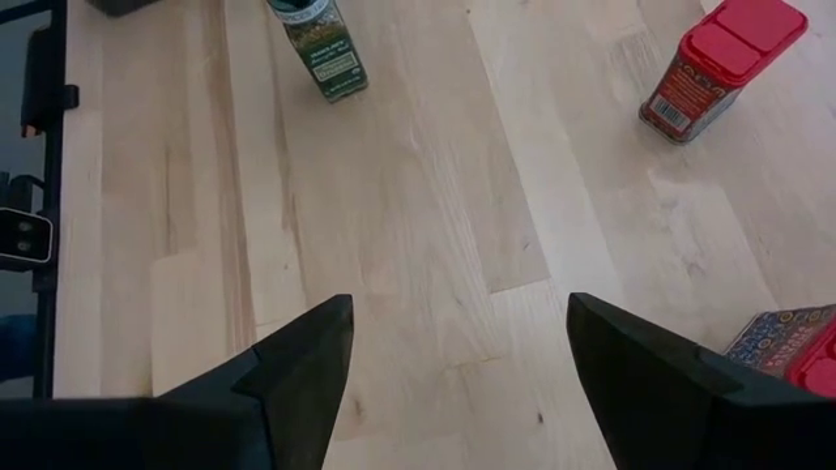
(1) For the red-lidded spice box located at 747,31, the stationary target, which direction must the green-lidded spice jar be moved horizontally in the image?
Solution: Right.
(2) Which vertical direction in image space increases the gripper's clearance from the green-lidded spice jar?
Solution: Down.
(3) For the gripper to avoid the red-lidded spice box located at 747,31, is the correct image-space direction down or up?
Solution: Down.
